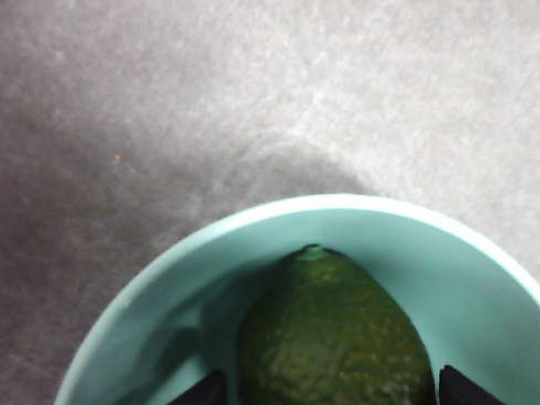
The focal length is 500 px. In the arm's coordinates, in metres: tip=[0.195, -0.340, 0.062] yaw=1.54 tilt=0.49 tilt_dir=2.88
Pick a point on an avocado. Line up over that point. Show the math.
Avocado: at (338, 395)
Spot straight below the gripper: (338, 382)
Error right in the picture ~ -0.003 m
Error up in the picture ~ 0.000 m
Picture right, in the arm's axes = (cos(yaw), sin(yaw)) = (cos(1.54), sin(1.54)) = (0.031, 1.000)
Picture up, in the arm's axes = (-sin(yaw), cos(yaw)) = (-1.000, 0.031)
Move = error right * picture right + error up * picture up = -0.003 * (0.031, 1.000) + 0.000 * (-1.000, 0.031) = (0.000, -0.003) m
Target = tip + move = (0.195, -0.340) + (0.000, -0.003) = (0.195, -0.343) m
Distance to move = sqrt(0.000**2 + (-0.003)**2) = 0.003 m
Already lined up (within 0.02 m)? 0.003 < 0.02, so yes
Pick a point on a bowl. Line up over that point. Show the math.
Bowl: at (141, 329)
Spot straight below the gripper: (338, 382)
Error right in the picture ~ -0.044 m
Error up in the picture ~ 0.013 m
Picture right, in the arm's axes = (cos(yaw), sin(yaw)) = (cos(1.54), sin(1.54)) = (0.031, 1.000)
Picture up, in the arm's axes = (-sin(yaw), cos(yaw)) = (-1.000, 0.031)
Move = error right * picture right + error up * picture up = -0.044 * (0.031, 1.000) + 0.013 * (-1.000, 0.031) = (-0.014, -0.044) m
Target = tip + move = (0.195, -0.340) + (-0.014, -0.044) = (0.181, -0.384) m
Distance to move = sqrt((-0.014)**2 + (-0.044)**2) = 0.046 m
Already lined up (within 0.02 m)? 0.046 >= 0.02, so no
